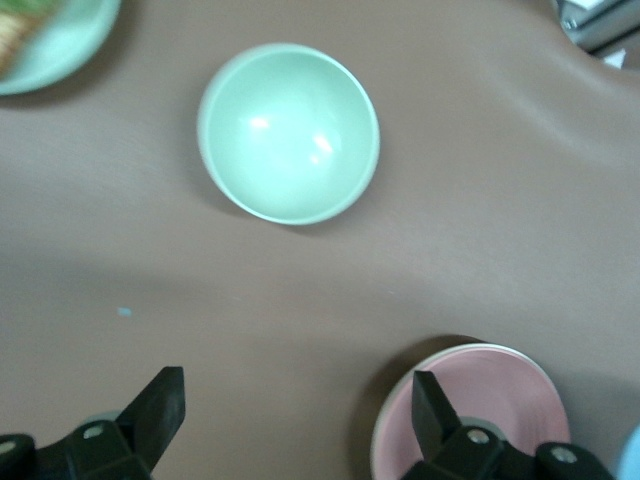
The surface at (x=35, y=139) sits 315 mm from the camera.
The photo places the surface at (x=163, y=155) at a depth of 332 mm.
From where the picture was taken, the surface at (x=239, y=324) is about 348 mm away.
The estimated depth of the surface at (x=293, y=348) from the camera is 357 mm.
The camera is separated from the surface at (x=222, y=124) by 303 mm.
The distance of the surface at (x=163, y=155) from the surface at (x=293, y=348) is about 206 mm.
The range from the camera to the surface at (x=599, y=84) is 399 mm.
